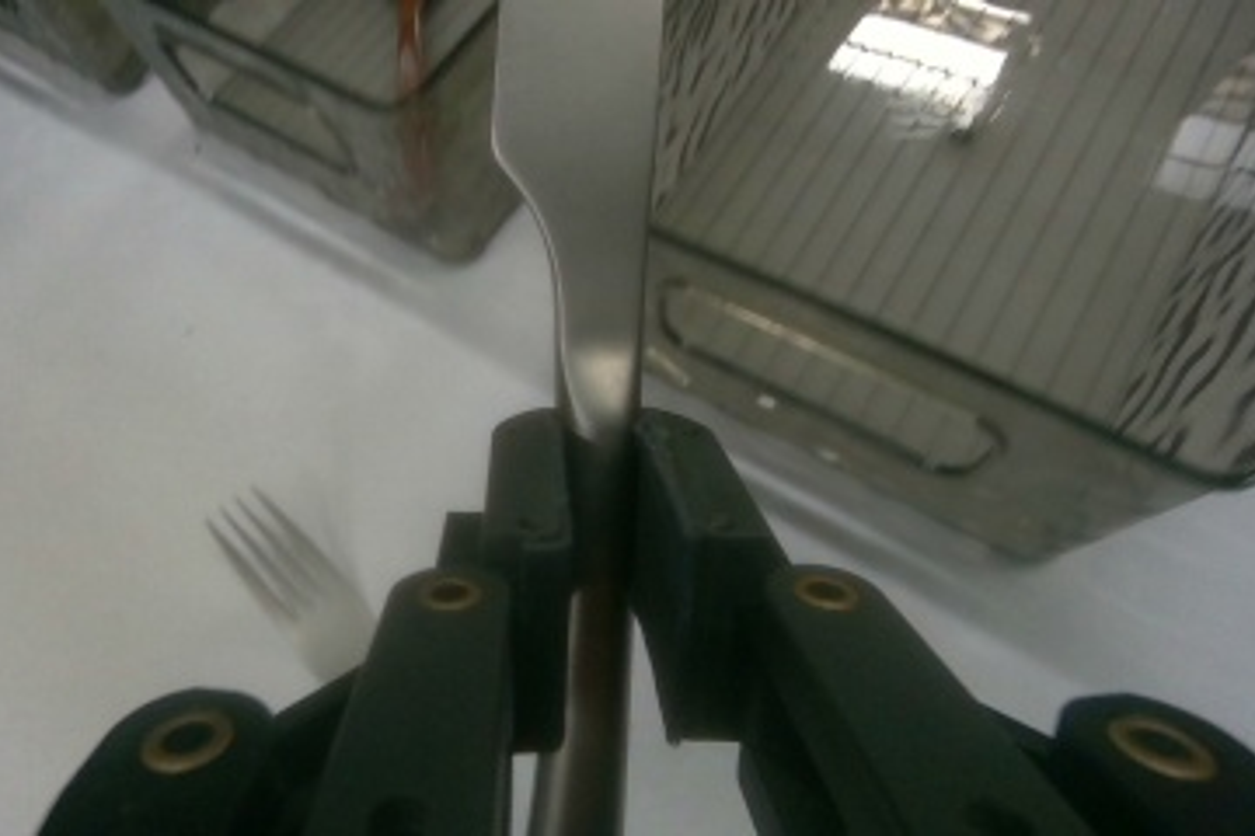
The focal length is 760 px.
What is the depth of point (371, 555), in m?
0.232
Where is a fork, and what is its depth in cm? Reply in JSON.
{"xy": [301, 586], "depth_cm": 23.1}
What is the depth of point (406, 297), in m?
0.266
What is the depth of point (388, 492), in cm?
23.9
